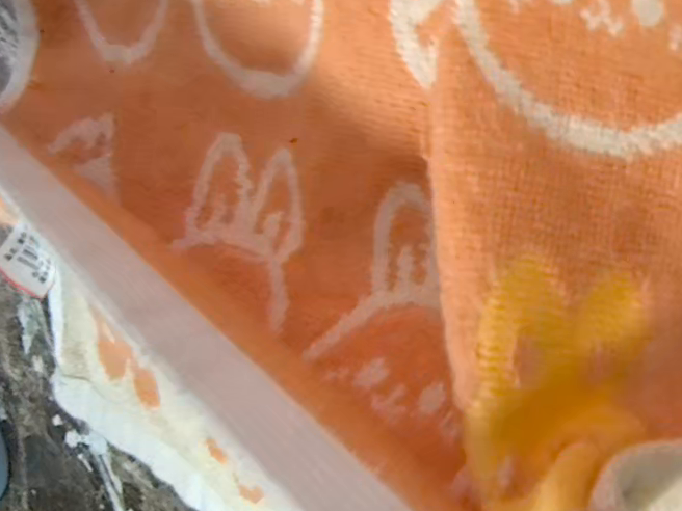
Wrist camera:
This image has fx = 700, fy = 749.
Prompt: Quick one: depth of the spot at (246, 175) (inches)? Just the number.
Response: 7.5

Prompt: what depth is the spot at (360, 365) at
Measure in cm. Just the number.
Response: 15.5

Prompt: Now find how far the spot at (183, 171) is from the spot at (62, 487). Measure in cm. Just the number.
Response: 18.5

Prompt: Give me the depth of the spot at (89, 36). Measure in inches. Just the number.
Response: 9.1

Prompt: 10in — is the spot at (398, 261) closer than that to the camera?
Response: Yes.

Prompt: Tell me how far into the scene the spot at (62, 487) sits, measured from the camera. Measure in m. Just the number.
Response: 0.343

